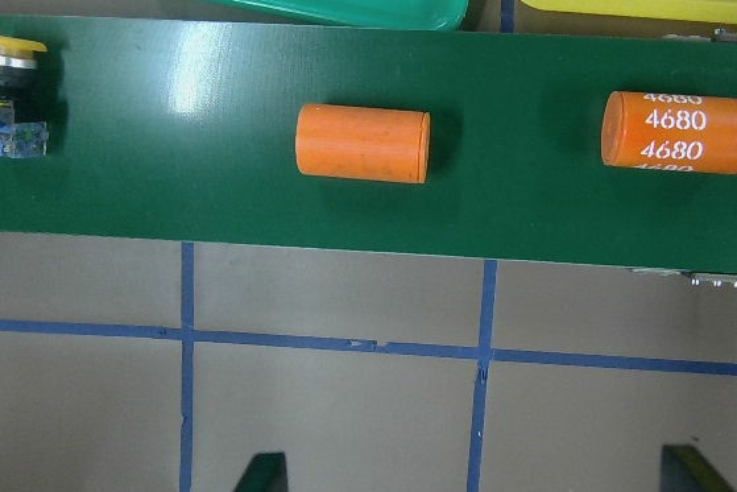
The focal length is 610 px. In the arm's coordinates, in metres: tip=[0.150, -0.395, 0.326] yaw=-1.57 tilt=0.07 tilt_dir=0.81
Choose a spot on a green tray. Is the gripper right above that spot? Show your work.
Green tray: at (174, 112)
Spot straight below the gripper: (462, 287)
Error right in the picture: about -0.193 m
Error up in the picture: about 0.132 m
Picture right, in the arm's axes = (cos(yaw), sin(yaw)) = (cos(-1.57), sin(-1.57)) = (0.001, -1.000)
Picture up, in the arm's axes = (-sin(yaw), cos(yaw)) = (1.000, 0.001)
Move = error right * picture right + error up * picture up = -0.193 * (0.001, -1.000) + 0.132 * (1.000, 0.001) = (0.132, 0.193) m
Target = tip + move = (0.150, -0.395) + (0.132, 0.193) = (0.282, -0.202) m
Distance to move = sqrt(0.132^2 + 0.193^2) = 0.234 m
Lined up (within 0.02 m)? 0.234 >= 0.02, so no
